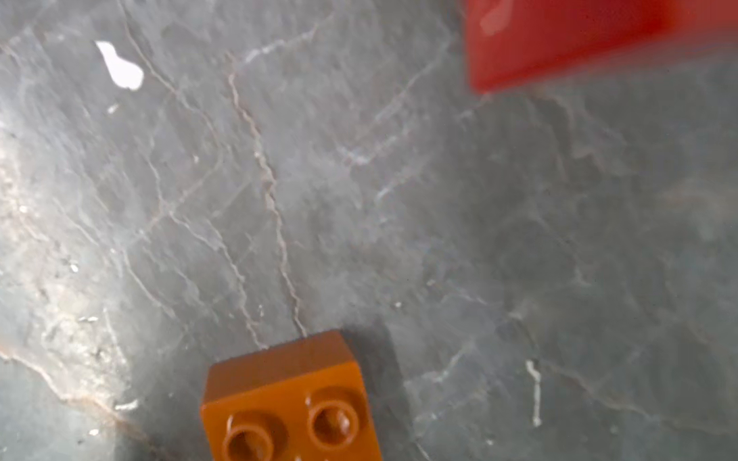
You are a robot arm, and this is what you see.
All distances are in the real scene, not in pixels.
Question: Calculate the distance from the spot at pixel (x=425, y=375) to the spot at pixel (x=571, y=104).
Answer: A straight line from the spot at pixel (x=425, y=375) to the spot at pixel (x=571, y=104) would be 6.4cm long.

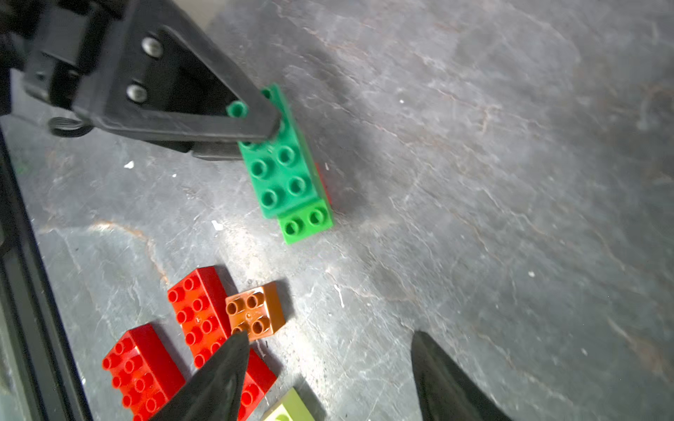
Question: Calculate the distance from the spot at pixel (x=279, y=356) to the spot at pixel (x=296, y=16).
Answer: A straight line from the spot at pixel (x=279, y=356) to the spot at pixel (x=296, y=16) would be 26.3cm long.

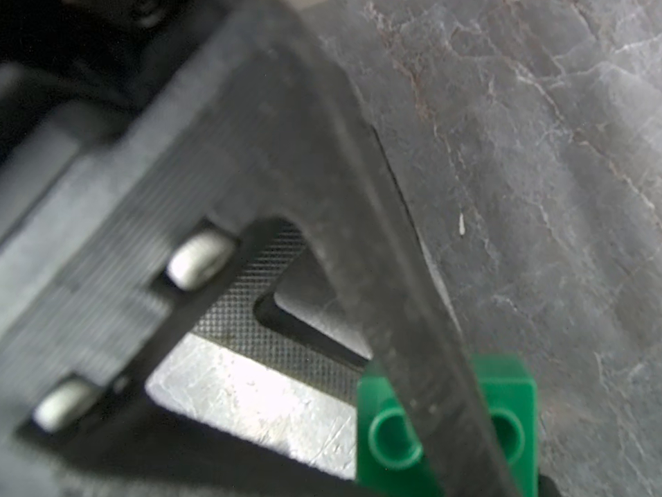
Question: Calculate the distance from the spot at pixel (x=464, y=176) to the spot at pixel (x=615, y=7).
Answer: A straight line from the spot at pixel (x=464, y=176) to the spot at pixel (x=615, y=7) would be 6.5cm long.

